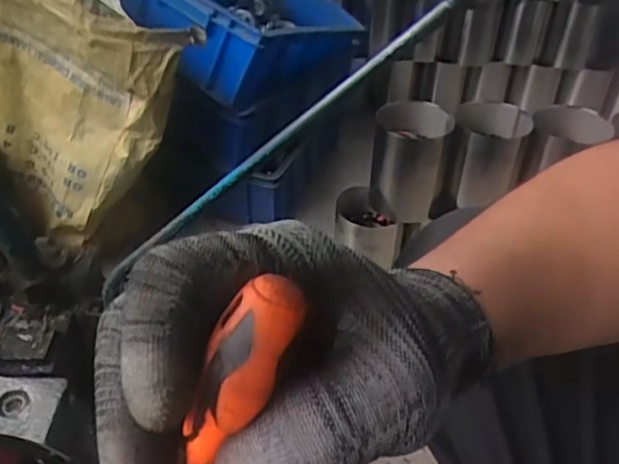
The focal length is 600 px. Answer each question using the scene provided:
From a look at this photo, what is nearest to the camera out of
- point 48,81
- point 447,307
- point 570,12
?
point 447,307

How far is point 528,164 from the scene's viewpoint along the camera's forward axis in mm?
1009

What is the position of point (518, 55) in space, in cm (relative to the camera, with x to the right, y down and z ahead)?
(57.3, -48.6, 164.5)

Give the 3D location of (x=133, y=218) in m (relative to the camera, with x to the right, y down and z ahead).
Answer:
(-0.374, -0.028, 1.270)

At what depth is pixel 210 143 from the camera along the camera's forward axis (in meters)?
1.10

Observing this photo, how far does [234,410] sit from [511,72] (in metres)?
1.72

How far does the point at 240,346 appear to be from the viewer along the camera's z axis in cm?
15.6

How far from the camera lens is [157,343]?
155mm

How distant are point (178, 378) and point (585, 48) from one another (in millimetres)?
1776

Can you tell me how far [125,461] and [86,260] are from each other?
496 mm

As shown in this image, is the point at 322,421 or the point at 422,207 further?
the point at 422,207

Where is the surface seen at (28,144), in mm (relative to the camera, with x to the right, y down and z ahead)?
(-464, -144, 980)

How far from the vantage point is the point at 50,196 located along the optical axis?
1029mm

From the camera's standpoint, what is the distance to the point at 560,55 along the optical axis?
5.359 ft

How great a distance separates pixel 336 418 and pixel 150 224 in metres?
1.18

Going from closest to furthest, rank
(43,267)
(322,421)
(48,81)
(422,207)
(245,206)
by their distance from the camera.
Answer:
(322,421) → (43,267) → (48,81) → (422,207) → (245,206)

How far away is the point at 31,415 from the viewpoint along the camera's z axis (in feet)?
1.27

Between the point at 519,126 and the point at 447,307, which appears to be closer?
the point at 447,307

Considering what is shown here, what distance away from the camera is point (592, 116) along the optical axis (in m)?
1.02

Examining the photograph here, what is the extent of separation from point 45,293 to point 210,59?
0.53 m

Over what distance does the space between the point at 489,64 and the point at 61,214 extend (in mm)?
1217

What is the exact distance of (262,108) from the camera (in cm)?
114.5
